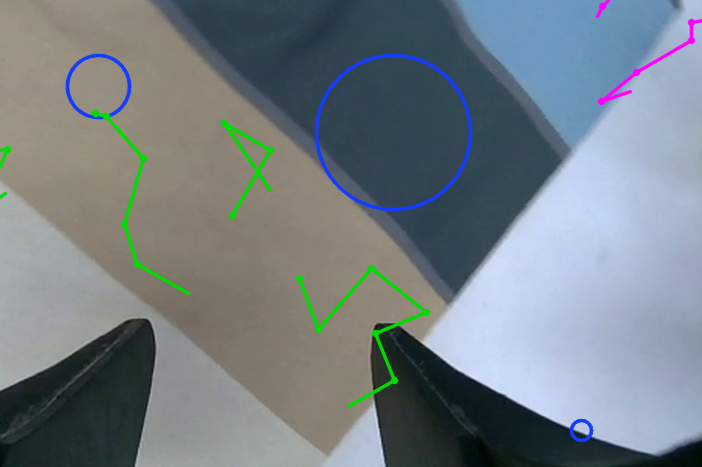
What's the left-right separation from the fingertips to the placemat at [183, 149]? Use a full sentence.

The left/right gap between the gripper fingers and the placemat at [183, 149] measures 1.7in to the left.

